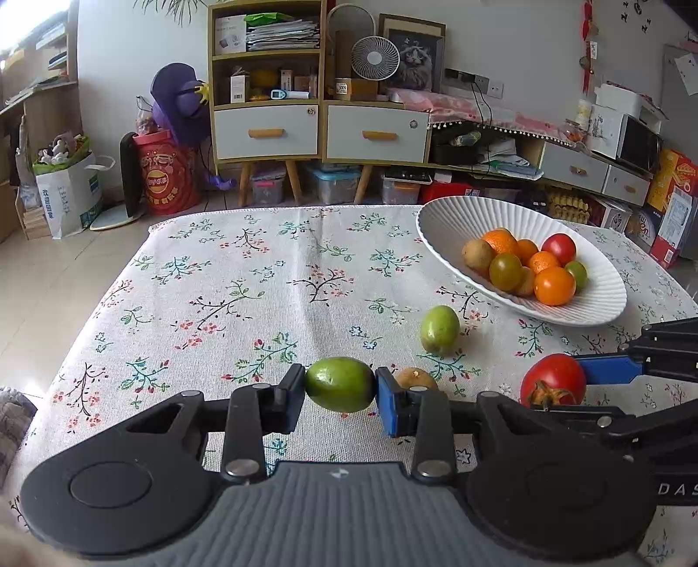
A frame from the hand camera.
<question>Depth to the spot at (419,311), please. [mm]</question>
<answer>~240 mm</answer>
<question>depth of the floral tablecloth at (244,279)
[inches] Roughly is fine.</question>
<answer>~10 in</answer>
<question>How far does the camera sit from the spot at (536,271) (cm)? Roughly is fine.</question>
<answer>~24 cm</answer>
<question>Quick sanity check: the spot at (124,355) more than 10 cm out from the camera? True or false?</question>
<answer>true</answer>
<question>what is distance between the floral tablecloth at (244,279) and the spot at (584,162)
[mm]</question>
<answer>~1573 mm</answer>
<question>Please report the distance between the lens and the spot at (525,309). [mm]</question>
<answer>~177 mm</answer>
